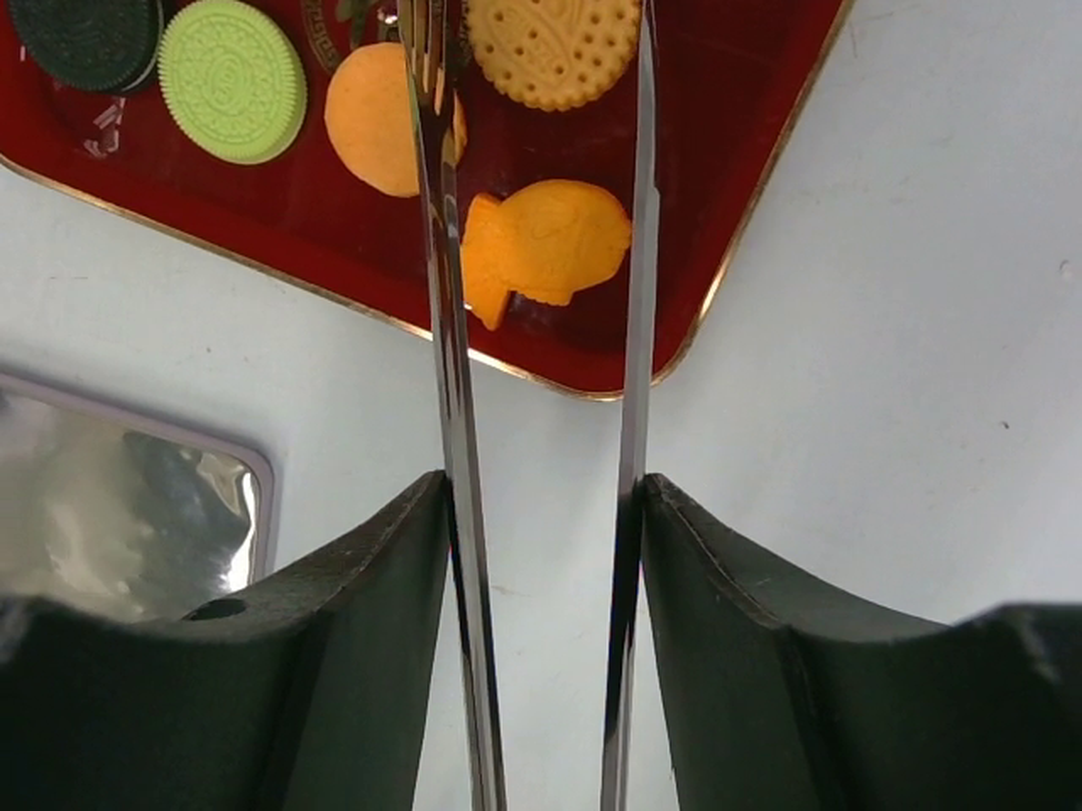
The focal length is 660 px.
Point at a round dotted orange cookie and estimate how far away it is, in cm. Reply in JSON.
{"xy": [550, 54], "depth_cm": 18.1}
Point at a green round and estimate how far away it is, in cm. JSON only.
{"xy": [234, 92], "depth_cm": 19.5}
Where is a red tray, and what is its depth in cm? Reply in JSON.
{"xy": [737, 59], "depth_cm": 18.5}
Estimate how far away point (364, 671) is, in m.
0.082
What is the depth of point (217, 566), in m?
0.267
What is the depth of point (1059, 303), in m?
0.199
